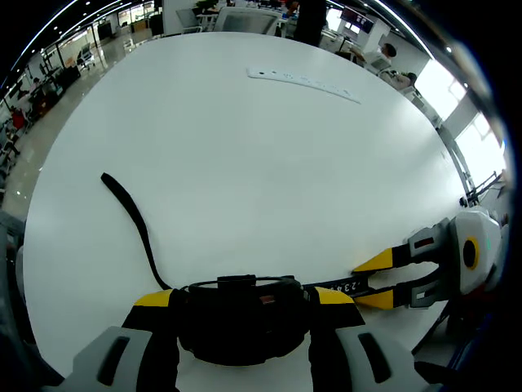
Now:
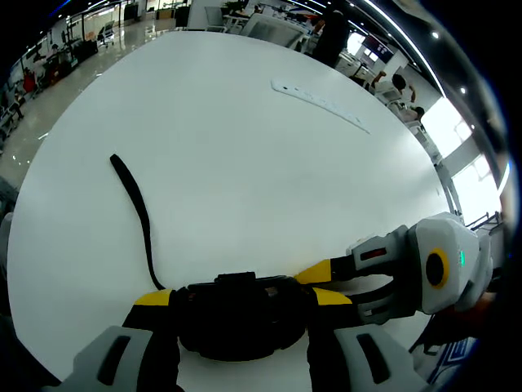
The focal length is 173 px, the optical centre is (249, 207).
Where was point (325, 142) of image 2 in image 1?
[314, 121]
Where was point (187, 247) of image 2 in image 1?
[181, 249]
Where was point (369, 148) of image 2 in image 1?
[364, 120]
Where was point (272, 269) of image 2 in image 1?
[268, 261]
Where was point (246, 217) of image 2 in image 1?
[236, 211]
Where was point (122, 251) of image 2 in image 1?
[124, 261]
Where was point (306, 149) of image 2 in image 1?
[294, 132]
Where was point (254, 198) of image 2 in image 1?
[243, 190]
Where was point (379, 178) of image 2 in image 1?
[379, 150]
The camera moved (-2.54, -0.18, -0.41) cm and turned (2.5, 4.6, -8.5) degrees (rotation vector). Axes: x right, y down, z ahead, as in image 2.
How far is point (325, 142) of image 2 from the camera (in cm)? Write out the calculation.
Match in image 1: (314, 121)
Lens distortion: too large to triangulate
Depth ~ 26.8 cm
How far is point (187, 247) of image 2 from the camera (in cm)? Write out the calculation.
Match in image 1: (181, 249)
Lens distortion: small
Corrected for the turn = (181, 249) rotated by (-2.5, -4.6, 8.5) degrees = (157, 247)
Parallax in x = 157 - 187 = -30 px
Pixels from centre = 157 - 249 = -92 px
Depth = (focal length * move right - pixels from centre * move ahead) / parallax = (173 * (-2.54) - (-92) * (-0.41)) / (-30) = (-439.42 - 37.72) / (-30) = -477.14 / (-30) = 15.9 cm
